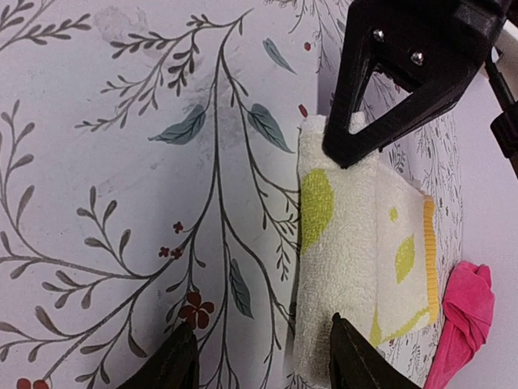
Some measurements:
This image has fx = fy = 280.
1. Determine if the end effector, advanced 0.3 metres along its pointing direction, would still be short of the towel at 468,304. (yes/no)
No.
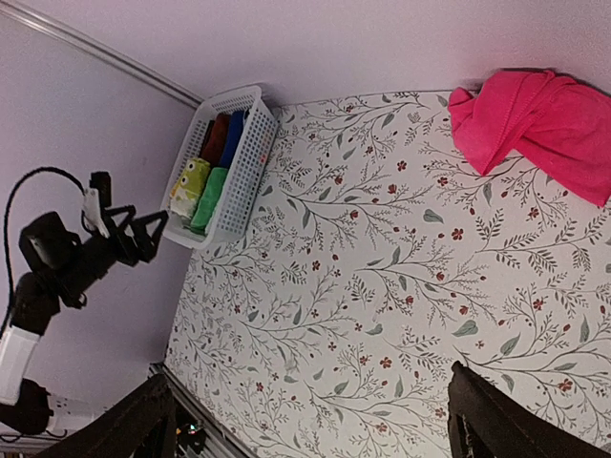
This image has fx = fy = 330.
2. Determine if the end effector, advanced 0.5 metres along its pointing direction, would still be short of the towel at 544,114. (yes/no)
No.
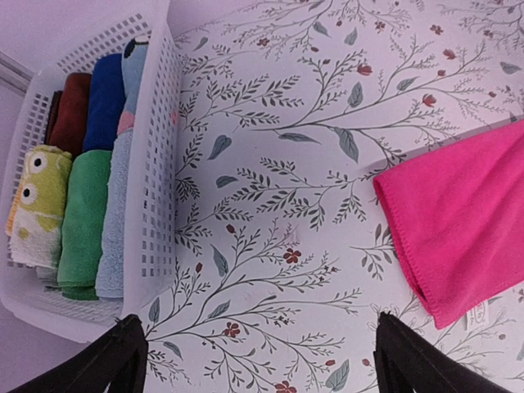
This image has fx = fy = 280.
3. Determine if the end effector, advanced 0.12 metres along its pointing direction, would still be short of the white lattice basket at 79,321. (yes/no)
No.
